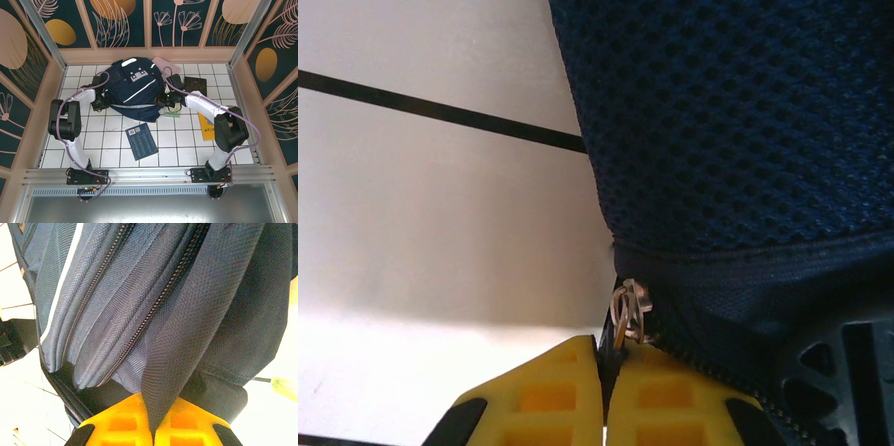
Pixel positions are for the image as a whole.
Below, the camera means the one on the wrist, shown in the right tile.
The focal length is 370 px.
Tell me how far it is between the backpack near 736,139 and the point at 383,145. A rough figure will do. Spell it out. Three inches
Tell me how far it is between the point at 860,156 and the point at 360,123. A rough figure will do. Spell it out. Four inches
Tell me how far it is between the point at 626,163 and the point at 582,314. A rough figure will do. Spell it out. Two inches
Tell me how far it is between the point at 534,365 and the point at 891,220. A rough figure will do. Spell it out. Three inches
